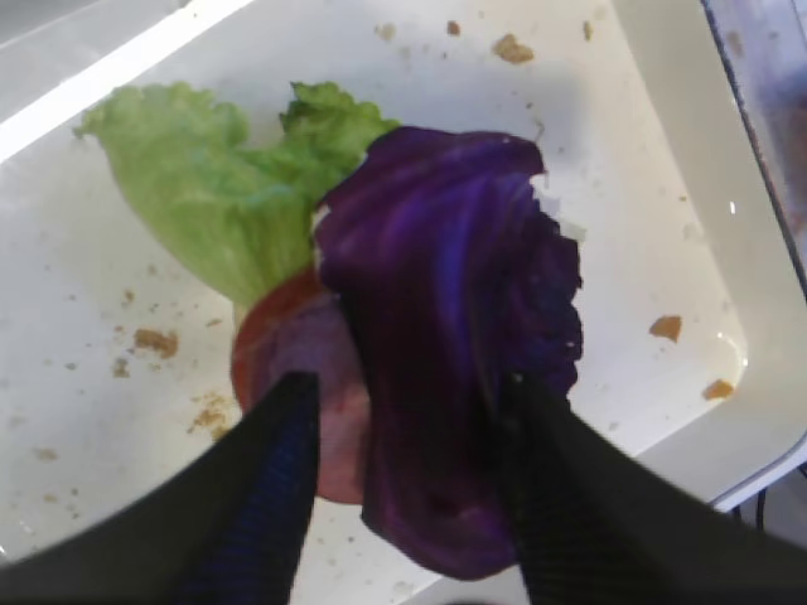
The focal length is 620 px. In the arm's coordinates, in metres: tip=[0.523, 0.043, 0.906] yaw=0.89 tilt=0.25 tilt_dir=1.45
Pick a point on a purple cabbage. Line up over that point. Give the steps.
Purple cabbage: pixel (447, 264)
Spot straight below the gripper: (410, 416)
Gap right in the image ≈ 0.005 m
Gap up in the image ≈ 0.031 m
Image right, in the arm's axes = (cos(yaw), sin(yaw)) = (cos(0.89), sin(0.89)) = (0.629, 0.777)
Image up, in the arm's axes = (-sin(yaw), cos(yaw)) = (-0.777, 0.629)
Move = gap right × image right + gap up × image up = 0.005 × (0.629, 0.777) + 0.031 × (-0.777, 0.629) = (-0.021, 0.023) m
Target = tip + move = (0.523, 0.043) + (-0.021, 0.023) = (0.502, 0.066) m
Length of the move = √((-0.021)² + 0.023²) = 0.031 m
Lined up before moving (within 0.02 m)? 0.031 ≥ 0.02, so no
